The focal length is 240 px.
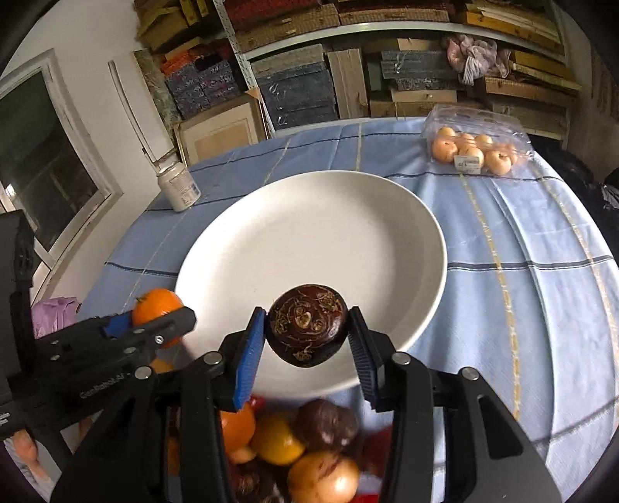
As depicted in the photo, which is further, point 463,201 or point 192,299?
point 463,201

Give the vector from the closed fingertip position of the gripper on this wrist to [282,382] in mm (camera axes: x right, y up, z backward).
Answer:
(-16, -46, -8)

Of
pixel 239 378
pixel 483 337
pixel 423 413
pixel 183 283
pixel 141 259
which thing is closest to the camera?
pixel 423 413

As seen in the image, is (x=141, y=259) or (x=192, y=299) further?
(x=141, y=259)

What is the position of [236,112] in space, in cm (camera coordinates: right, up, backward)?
(-37.9, 77.4, -109.1)

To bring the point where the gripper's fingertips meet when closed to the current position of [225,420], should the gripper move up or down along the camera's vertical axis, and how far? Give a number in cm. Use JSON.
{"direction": "down", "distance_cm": 5.2}

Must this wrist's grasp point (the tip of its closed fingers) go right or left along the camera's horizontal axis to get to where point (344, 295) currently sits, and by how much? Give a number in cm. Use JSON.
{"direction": "right", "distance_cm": 3.2}

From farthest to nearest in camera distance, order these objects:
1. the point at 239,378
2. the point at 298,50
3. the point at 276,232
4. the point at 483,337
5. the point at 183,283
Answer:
the point at 298,50, the point at 276,232, the point at 183,283, the point at 483,337, the point at 239,378

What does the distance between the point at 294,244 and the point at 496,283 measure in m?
0.210

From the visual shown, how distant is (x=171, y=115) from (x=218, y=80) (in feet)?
1.401

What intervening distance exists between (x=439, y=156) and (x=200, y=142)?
137.9 cm

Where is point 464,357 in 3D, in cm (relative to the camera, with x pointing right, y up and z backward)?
(11.6, -7.5, -13.3)

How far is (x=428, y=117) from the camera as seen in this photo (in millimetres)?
298

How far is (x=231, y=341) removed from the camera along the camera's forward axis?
9.1cm

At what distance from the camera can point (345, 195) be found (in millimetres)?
273

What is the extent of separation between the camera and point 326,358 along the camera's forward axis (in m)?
0.106

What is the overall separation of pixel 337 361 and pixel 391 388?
90 millimetres

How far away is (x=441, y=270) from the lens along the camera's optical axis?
0.152 meters

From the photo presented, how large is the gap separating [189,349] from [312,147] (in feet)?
1.356

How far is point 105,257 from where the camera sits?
0.946m

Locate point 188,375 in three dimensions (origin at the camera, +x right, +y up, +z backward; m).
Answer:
(-0.038, -0.039, -0.063)

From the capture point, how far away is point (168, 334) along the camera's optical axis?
4.88 inches

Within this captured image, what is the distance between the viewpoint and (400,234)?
21.5cm

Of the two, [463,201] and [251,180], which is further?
[251,180]

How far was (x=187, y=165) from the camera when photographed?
1359 mm

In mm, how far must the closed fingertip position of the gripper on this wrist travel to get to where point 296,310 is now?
22
